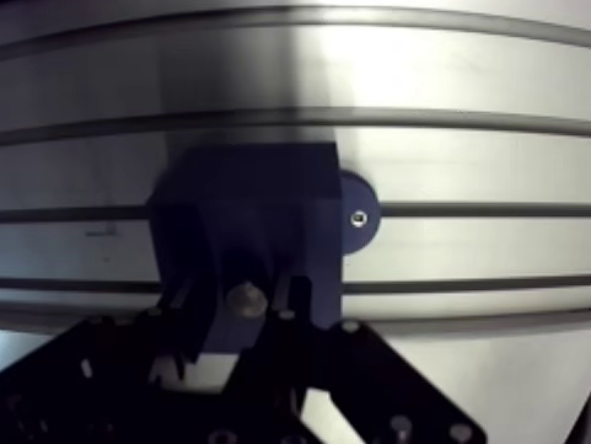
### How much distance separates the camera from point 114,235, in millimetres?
around 259 mm

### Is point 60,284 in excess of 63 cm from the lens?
nope

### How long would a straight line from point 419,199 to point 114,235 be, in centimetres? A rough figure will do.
around 17 cm

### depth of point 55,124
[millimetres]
around 230 mm

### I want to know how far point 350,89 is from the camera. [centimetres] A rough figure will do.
around 22 cm

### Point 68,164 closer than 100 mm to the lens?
nope

